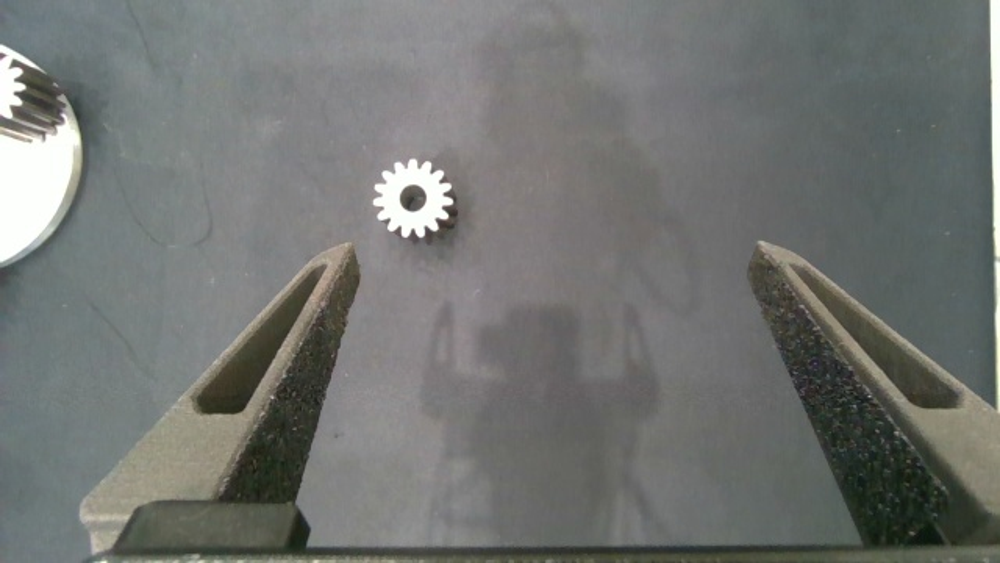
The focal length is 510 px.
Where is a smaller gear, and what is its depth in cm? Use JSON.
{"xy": [414, 200], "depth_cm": 28.4}
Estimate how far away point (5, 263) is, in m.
0.29
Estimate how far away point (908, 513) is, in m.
0.07
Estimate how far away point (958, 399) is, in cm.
7.9
